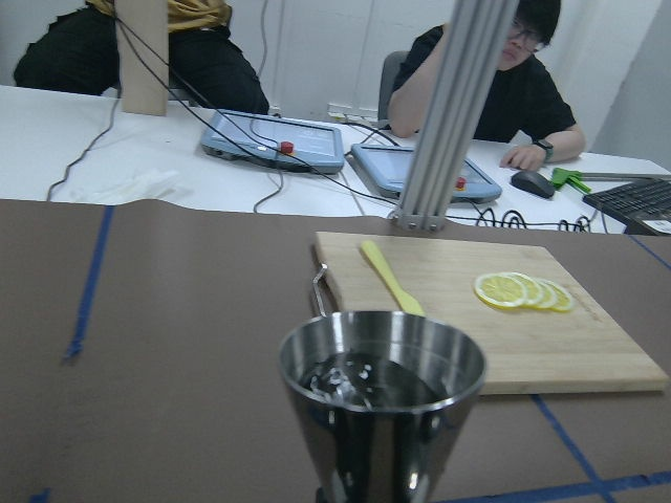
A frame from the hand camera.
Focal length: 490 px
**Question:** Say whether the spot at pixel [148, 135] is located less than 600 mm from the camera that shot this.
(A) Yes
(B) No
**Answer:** B

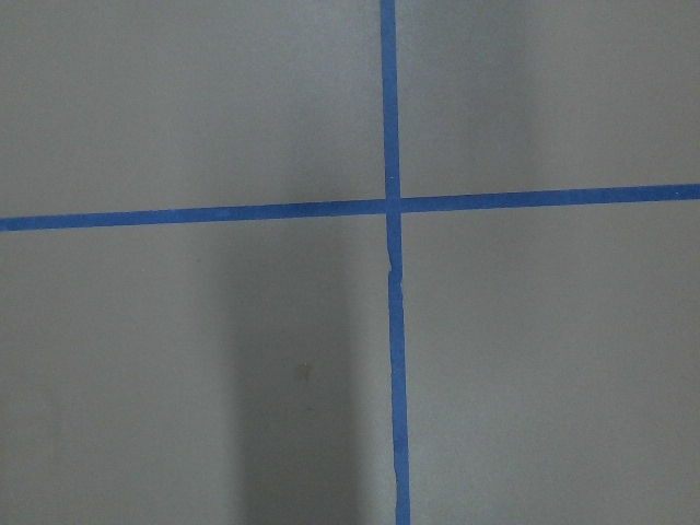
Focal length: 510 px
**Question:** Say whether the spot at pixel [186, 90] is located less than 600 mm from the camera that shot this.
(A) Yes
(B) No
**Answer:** A

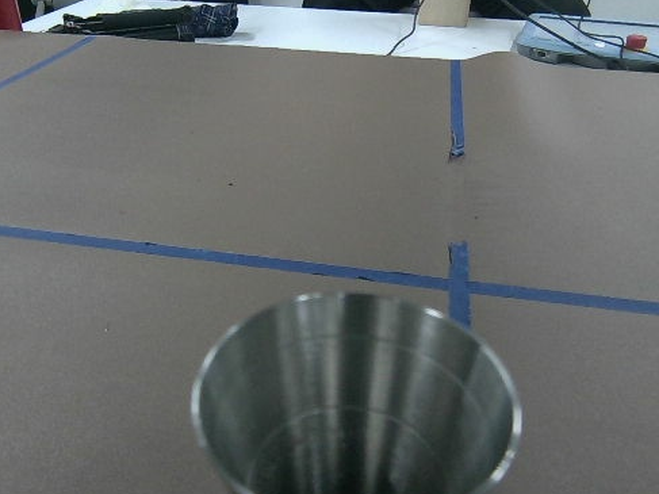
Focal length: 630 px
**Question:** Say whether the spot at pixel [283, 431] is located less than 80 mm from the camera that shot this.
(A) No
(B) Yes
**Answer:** A

